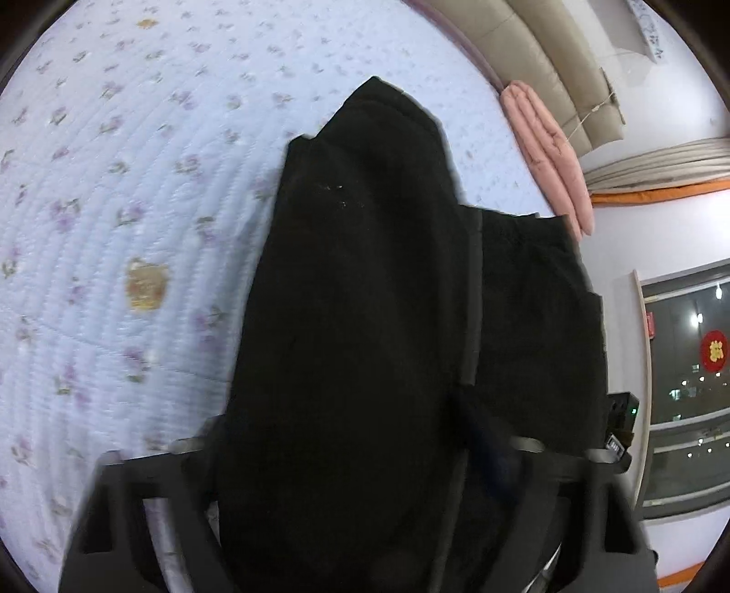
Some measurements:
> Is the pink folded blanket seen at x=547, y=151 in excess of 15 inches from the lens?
Yes.
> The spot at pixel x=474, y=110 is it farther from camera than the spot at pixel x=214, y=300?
Yes.
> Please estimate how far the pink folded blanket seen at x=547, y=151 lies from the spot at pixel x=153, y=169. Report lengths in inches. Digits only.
34.9
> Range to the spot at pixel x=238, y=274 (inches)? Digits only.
4.2
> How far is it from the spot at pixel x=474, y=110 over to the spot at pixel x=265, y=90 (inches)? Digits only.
17.7
